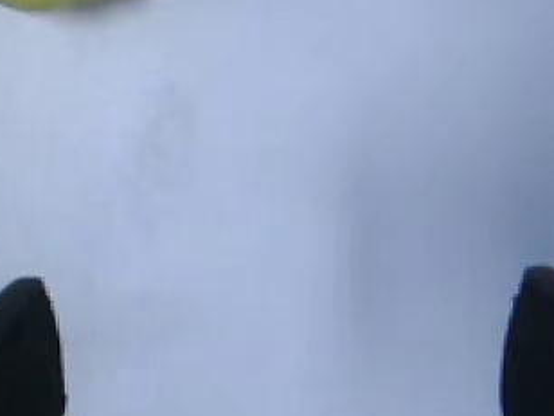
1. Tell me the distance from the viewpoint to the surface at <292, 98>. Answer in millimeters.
It's 297 millimetres away.
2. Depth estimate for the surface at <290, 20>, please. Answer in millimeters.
292 millimetres.
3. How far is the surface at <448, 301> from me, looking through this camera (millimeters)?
Somewhere near 307 millimetres.
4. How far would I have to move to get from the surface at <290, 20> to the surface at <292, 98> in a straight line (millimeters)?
That's roughly 26 millimetres.
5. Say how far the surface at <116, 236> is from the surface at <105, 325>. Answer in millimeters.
About 31 millimetres apart.
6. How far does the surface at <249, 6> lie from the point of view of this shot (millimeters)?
Estimated at 292 millimetres.
